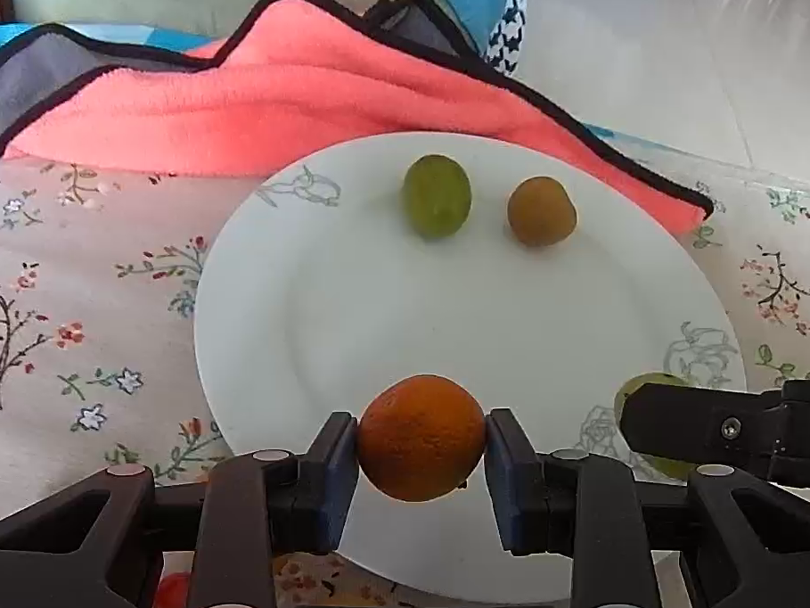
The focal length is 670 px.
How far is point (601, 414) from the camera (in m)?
0.227
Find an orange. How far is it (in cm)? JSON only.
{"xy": [422, 436], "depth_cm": 14.0}
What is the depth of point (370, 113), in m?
0.293
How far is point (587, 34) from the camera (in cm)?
121.5
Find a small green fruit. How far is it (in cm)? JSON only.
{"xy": [437, 197], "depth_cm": 25.6}
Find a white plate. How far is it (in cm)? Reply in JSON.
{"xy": [335, 327], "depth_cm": 23.0}
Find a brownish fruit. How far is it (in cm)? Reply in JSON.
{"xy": [540, 211], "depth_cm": 26.6}
